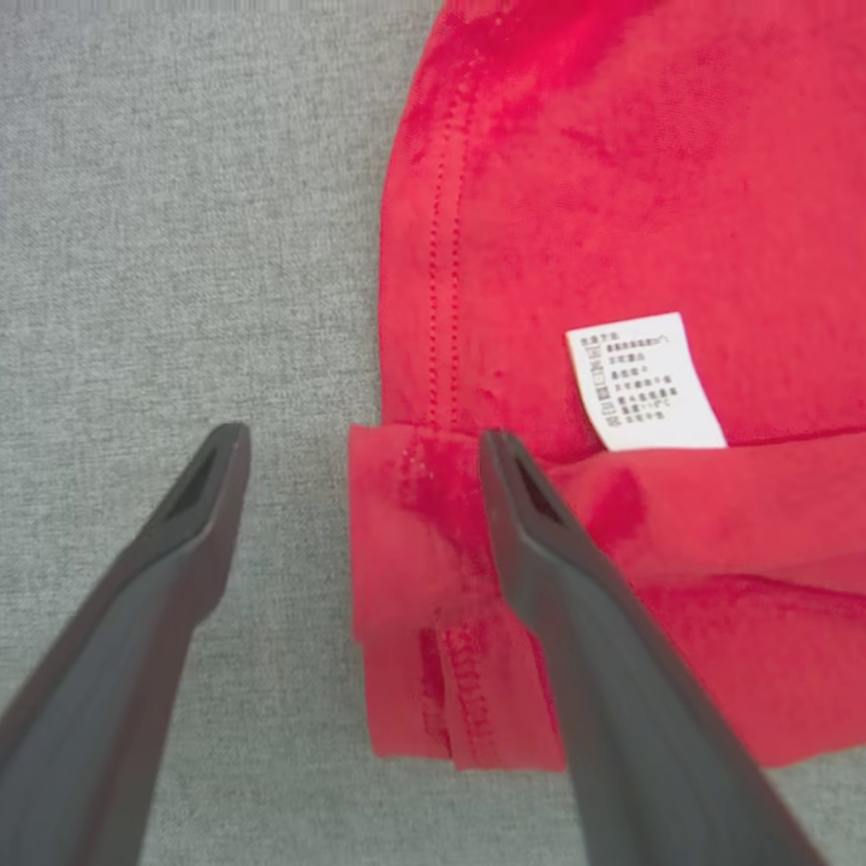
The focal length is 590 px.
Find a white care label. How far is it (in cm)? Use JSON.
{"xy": [638, 380], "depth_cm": 12.6}
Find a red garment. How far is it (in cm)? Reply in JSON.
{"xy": [734, 164], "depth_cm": 12.9}
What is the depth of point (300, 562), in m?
0.136
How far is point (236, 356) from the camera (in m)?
0.139
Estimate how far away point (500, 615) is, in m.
0.124
